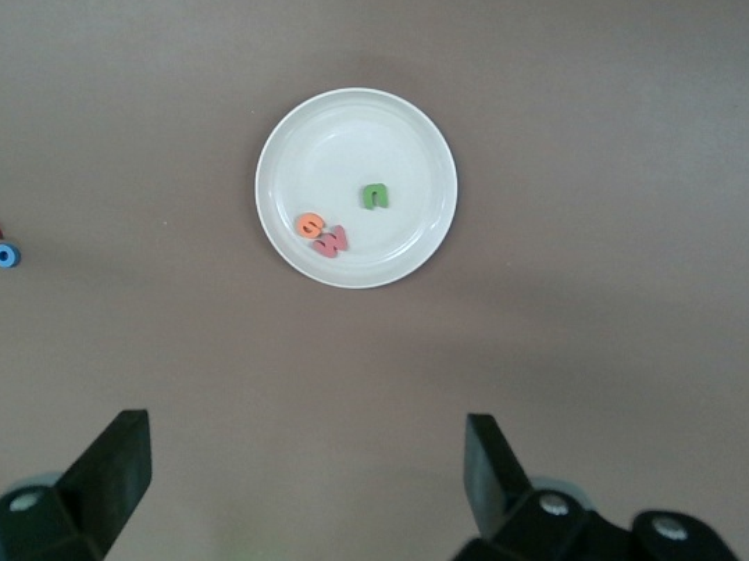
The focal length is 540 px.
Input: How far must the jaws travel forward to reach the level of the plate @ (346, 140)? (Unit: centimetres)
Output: 38.8 centimetres or so.
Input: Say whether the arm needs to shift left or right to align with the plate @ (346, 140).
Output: Right.
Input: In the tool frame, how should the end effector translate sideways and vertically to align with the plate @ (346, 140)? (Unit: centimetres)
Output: It's 1.3 centimetres right and 10.4 centimetres up in the gripper's frame.
